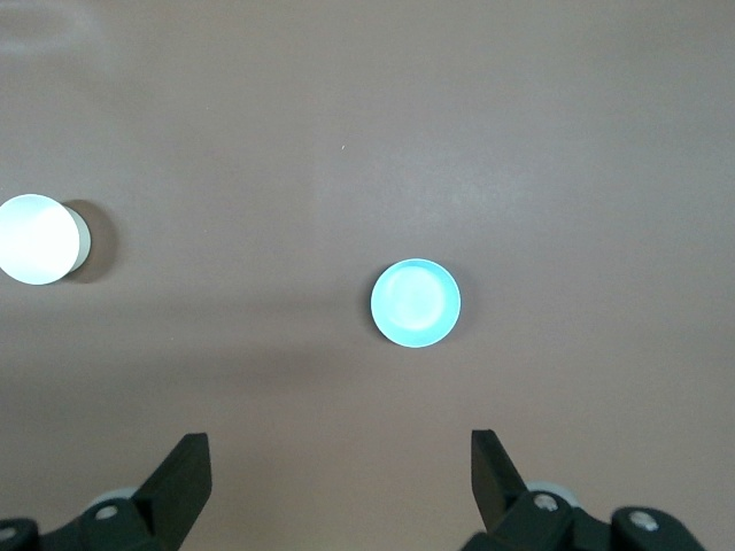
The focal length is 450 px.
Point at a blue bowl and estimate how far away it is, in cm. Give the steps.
Location: (415, 301)
Edge pixels: (415, 258), (415, 347)
Span in pixels = 347 - 258 = 89 px
Real span ≈ 12.3 cm
Depth = focal length · real span / span in pixels = 450 · 12.3 / 89 = 62.2 cm
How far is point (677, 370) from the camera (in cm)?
64.6
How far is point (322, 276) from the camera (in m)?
0.638
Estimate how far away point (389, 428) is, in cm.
65.9
